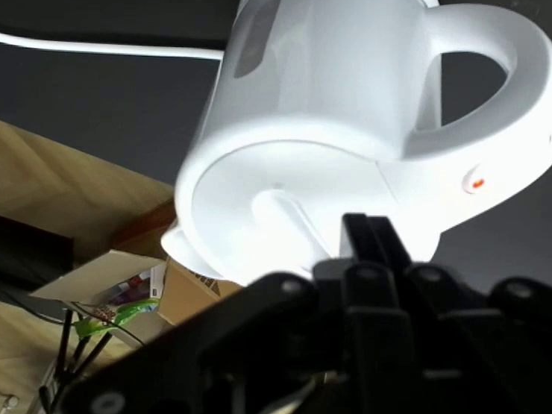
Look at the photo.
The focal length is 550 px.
How far is the spot at pixel (39,167) located from the spot at pixel (346,288), in metres?
Answer:
1.72
From this vantage point, how far off is the spot at pixel (64,331), in metres?
Answer:
1.95
what's the gap in depth from the spot at pixel (39,167) to the spot at pixel (22,389)
Give it in metres.
Answer:
1.35
Find the distance between the spot at pixel (358,315) and the camera. Give it in metres.
Answer:
0.10
Camera-wise, the spot at pixel (346,288) or the spot at pixel (28,387), which is closer?
Answer:
spot at pixel (346,288)
